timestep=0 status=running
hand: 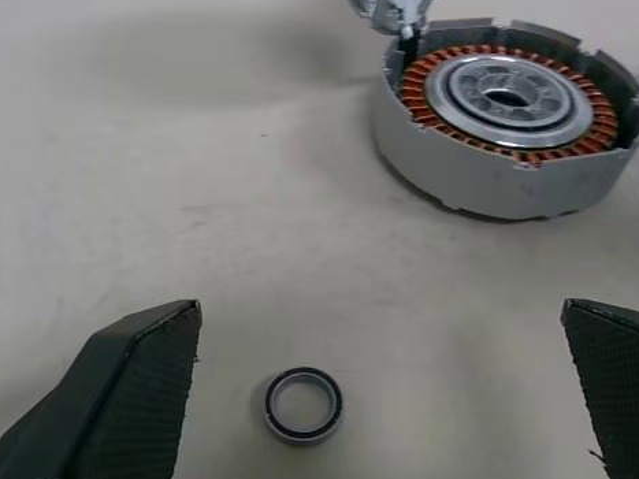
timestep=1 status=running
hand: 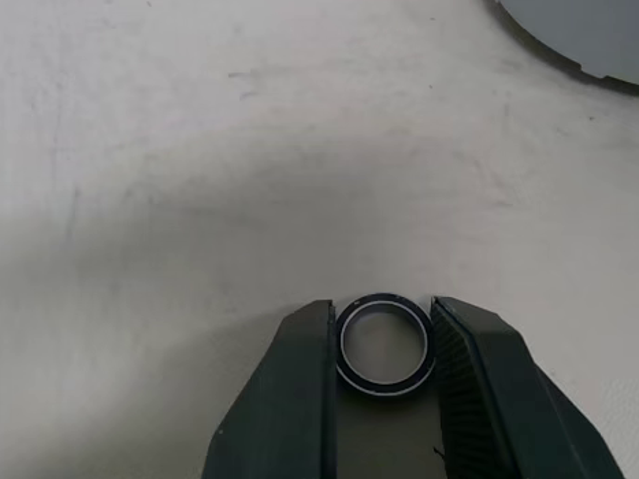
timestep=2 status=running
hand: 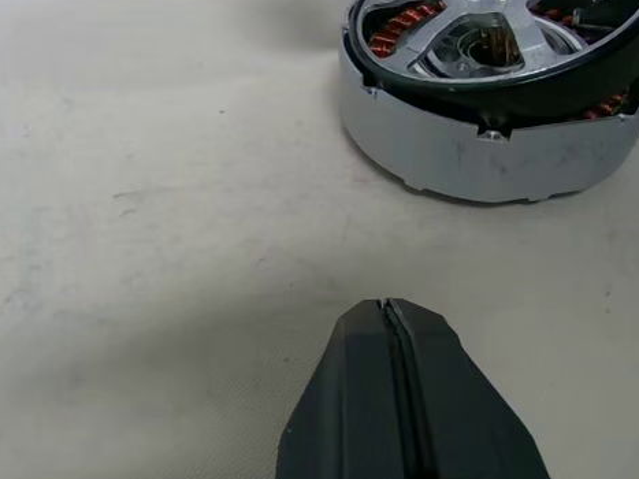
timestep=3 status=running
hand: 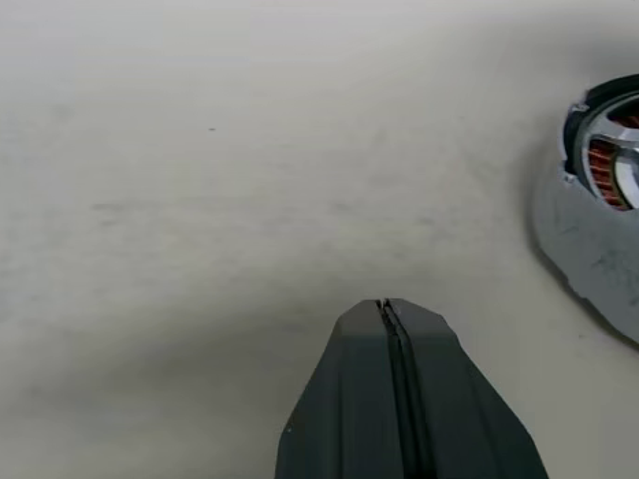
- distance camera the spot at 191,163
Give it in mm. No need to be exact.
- 173mm
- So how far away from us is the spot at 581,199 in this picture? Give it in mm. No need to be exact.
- 130mm
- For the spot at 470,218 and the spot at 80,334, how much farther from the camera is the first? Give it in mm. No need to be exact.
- 27mm
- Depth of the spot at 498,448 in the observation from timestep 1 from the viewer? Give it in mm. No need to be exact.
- 61mm
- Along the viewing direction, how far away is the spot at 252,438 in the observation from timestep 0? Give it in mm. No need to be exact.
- 125mm
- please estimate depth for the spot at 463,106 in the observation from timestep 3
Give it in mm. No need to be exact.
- 194mm
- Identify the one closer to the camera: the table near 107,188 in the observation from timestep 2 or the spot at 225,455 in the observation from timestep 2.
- the spot at 225,455 in the observation from timestep 2
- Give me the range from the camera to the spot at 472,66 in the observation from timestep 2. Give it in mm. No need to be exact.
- 151mm
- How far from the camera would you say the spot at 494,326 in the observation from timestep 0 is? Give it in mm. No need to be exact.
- 147mm
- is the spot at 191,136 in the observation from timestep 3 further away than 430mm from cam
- no
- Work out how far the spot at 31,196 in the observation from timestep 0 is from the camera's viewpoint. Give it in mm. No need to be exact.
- 179mm
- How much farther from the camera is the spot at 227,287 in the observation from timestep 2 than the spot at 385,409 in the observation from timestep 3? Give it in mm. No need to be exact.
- 70mm
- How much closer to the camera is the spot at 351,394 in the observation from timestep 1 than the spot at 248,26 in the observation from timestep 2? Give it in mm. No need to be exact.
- 128mm
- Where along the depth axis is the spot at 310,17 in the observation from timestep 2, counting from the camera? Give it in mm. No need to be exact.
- 225mm
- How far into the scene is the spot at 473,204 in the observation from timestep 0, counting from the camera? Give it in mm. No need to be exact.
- 172mm
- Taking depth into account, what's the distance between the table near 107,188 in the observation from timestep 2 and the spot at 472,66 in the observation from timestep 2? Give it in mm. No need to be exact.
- 112mm
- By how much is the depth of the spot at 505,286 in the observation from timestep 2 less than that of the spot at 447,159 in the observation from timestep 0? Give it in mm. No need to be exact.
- 35mm
